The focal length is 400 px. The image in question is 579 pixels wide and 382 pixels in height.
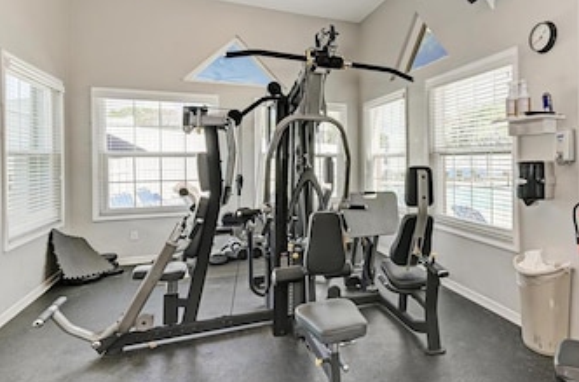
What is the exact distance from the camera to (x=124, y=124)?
5.85 metres

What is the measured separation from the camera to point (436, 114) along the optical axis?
4134mm

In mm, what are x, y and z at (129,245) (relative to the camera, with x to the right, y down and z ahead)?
(-1897, 649, 5922)

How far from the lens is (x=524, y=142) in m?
2.80

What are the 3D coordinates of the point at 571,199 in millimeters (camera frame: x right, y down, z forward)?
(1947, 67, 2387)

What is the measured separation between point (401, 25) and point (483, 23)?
1706mm

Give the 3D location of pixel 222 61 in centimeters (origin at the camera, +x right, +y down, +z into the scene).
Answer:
(-84, -185, 592)

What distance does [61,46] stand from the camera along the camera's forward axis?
533cm

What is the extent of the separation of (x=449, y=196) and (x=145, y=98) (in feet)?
13.5

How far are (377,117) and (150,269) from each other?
12.3 ft

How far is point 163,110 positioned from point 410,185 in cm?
404

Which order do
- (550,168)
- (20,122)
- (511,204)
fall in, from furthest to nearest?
(20,122)
(511,204)
(550,168)

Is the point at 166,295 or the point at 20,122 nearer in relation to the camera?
the point at 166,295

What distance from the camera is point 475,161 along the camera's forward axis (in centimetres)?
361

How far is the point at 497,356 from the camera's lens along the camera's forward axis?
2.56 metres

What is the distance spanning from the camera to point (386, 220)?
126 inches

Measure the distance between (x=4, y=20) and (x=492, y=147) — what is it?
4.35 metres

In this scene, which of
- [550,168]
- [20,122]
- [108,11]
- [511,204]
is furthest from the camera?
[108,11]

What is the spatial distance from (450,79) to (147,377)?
348 cm

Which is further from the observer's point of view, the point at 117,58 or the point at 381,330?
the point at 117,58

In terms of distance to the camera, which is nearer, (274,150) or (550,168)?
(550,168)

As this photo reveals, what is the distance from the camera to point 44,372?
10.3ft

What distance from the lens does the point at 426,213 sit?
111 inches
